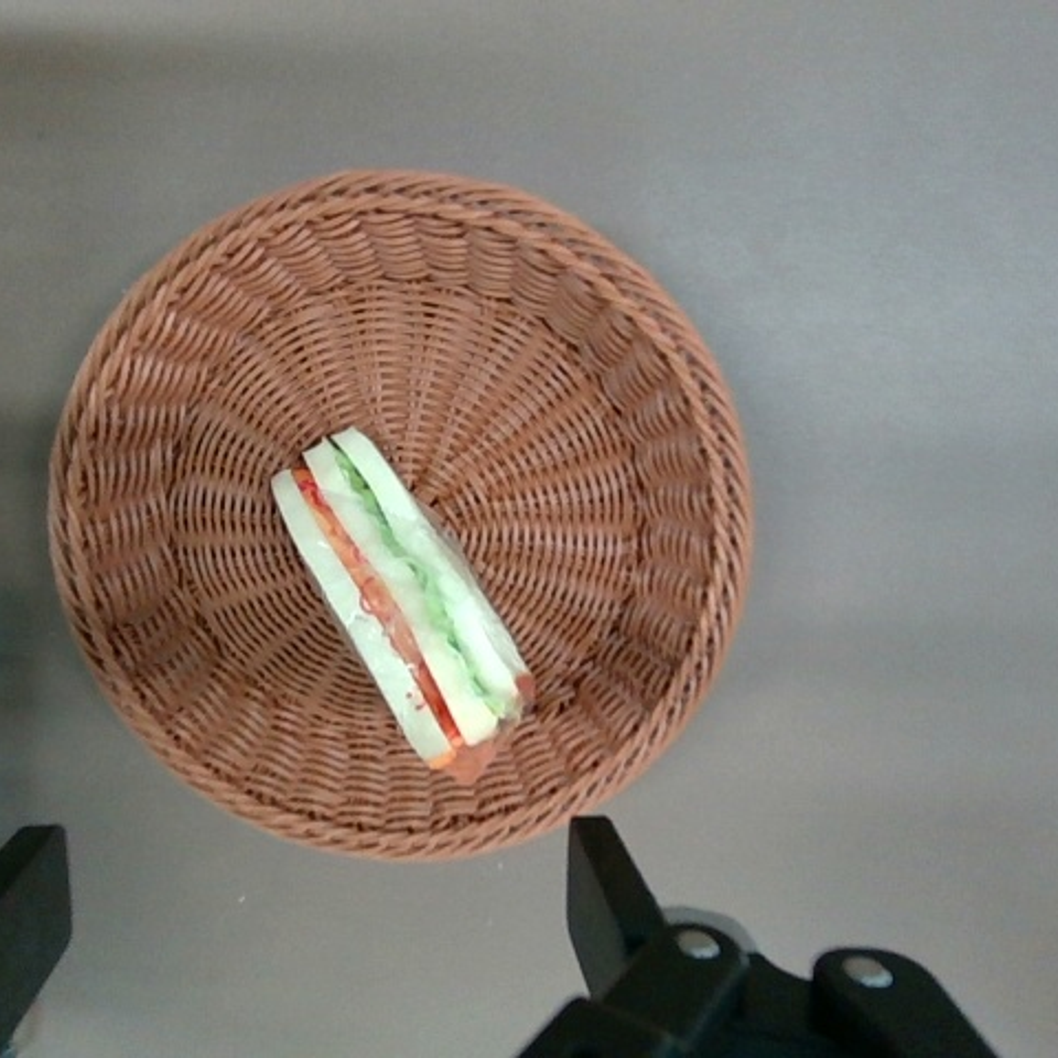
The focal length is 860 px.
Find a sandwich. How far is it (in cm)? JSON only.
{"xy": [435, 649], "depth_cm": 30.7}
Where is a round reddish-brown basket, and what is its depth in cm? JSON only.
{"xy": [450, 318], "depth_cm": 37.7}
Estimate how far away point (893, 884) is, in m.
0.45
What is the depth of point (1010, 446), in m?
0.39
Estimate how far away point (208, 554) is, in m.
0.40
